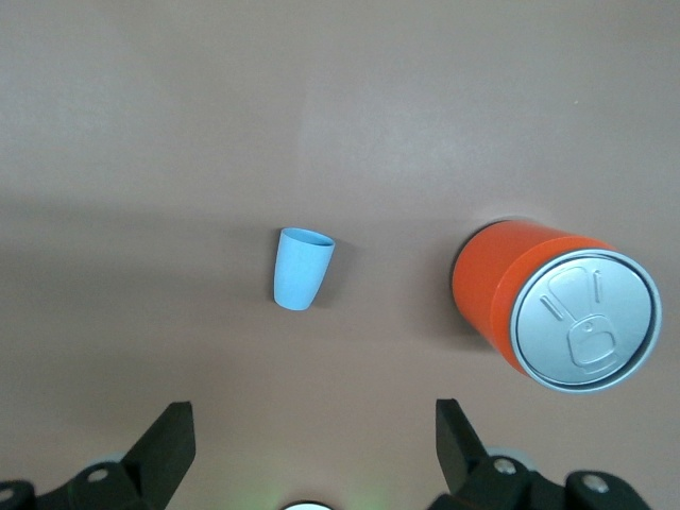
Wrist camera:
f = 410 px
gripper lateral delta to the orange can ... Right: 0.259 meters.
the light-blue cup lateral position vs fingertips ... Left: 0.036 meters.
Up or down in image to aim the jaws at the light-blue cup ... Up.
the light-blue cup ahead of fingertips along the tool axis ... 0.402 meters.
